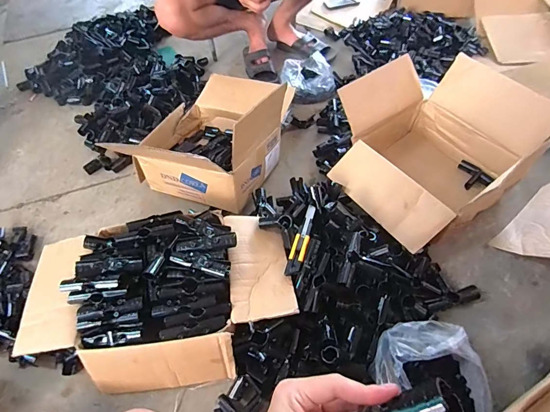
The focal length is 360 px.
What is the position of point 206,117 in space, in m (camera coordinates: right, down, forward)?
(-0.230, -0.295, 1.189)

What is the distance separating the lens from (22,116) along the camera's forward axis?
1.37m

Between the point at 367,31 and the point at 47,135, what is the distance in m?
1.34

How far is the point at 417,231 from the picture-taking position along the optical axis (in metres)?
0.86

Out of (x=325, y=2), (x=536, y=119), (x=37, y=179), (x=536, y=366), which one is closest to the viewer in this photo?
(x=536, y=366)

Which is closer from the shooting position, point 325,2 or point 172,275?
point 172,275

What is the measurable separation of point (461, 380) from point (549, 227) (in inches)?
18.58

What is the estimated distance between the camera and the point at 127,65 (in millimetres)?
1462

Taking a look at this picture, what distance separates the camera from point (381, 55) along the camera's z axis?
146.1cm

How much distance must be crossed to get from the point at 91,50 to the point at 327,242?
1288mm

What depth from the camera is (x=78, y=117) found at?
1259mm

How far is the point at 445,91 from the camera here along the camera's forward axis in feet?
3.50

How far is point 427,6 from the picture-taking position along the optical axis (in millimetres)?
1698

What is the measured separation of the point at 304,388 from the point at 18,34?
226.3 cm

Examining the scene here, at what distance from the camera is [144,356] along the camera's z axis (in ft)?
2.27

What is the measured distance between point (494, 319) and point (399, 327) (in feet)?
0.95

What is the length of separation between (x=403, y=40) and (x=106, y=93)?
1.19 m

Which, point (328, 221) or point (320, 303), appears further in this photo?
point (328, 221)

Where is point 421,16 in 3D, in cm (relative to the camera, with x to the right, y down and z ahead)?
(60.8, -78.8, 154.0)

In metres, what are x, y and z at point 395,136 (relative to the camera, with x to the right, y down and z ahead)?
(0.388, -0.224, 1.177)

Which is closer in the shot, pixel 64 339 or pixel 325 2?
pixel 64 339

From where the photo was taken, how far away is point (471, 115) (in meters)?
1.04

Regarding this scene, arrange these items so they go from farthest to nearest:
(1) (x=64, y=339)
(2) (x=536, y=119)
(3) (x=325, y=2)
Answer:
(3) (x=325, y=2)
(2) (x=536, y=119)
(1) (x=64, y=339)
